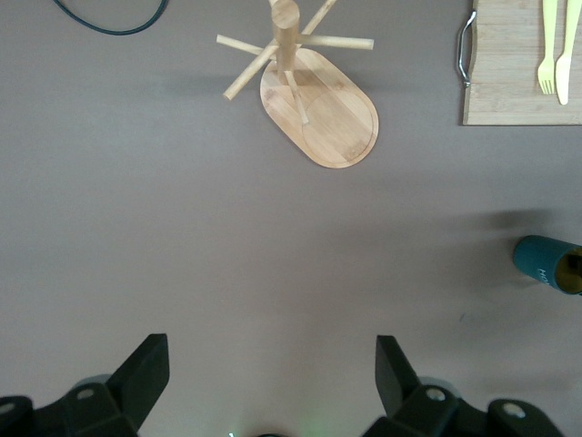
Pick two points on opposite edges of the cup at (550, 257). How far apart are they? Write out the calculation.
Actual size ≈ 7.8 cm
Edges: (545, 283), (555, 239)
Apparent size = sqrt((555 - 545)^2 + (283 - 239)^2) = 45 px
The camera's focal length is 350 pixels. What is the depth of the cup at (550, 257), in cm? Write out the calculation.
Depth = focal length * actual size / apparent size = 350 * 7.8 / 45 = 60.7 cm
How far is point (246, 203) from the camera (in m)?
0.622
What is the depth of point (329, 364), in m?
0.692
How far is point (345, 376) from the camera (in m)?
0.698
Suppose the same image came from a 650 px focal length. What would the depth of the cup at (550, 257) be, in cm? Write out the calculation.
Depth = focal length * actual size / apparent size = 650 * 7.8 / 45 = 112.7 cm
